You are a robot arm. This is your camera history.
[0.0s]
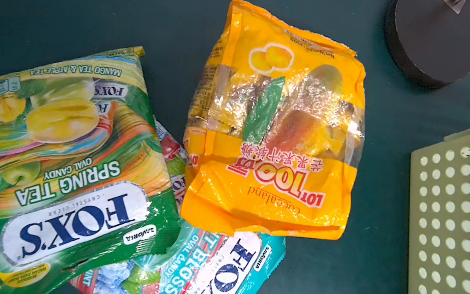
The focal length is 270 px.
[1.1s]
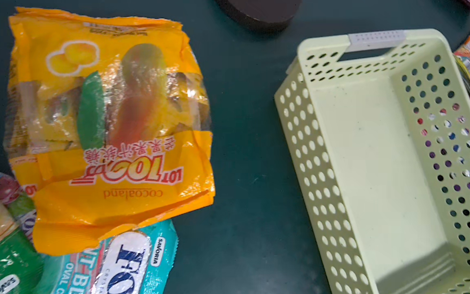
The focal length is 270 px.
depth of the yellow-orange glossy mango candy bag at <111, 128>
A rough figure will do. 224 mm
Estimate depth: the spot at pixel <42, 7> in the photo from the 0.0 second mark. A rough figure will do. 257 mm
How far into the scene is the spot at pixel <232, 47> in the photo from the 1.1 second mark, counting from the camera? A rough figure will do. 323 mm
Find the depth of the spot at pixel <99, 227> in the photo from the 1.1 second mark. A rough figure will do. 207 mm
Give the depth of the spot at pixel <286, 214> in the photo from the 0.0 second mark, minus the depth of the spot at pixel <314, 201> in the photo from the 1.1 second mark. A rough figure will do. -69 mm
